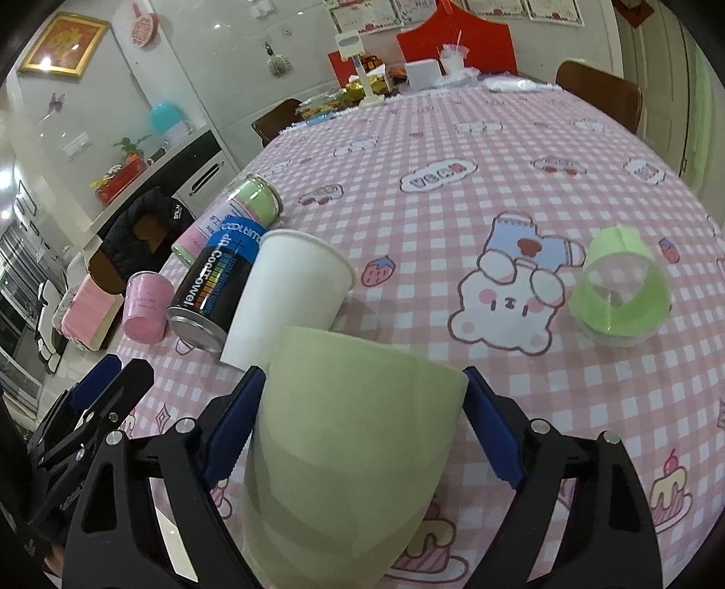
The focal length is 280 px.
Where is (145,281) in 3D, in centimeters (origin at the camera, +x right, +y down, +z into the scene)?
(-25.8, -1.8, 26.3)

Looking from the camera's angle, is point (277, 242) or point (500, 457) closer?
point (500, 457)

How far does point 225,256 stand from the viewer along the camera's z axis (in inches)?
8.29

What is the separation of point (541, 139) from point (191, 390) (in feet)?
1.681

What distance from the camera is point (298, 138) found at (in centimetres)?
60.6

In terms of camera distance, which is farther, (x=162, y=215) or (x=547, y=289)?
(x=162, y=215)

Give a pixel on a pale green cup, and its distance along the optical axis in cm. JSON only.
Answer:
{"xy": [349, 444], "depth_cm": 7.4}

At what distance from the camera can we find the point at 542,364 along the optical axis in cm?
13.4

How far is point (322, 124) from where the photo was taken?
0.620 meters

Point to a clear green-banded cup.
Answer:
[619,292]

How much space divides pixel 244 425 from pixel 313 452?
3.1cm

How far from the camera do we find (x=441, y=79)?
57.7 cm

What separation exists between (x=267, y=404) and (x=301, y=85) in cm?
140.3

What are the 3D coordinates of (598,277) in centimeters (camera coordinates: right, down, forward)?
(16.4, -1.3, 14.0)

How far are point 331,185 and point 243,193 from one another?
0.399 ft

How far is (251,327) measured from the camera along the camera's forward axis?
14.9 cm

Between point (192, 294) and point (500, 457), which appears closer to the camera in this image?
point (500, 457)

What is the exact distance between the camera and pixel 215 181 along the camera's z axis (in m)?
1.287

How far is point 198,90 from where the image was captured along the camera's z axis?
1.019m
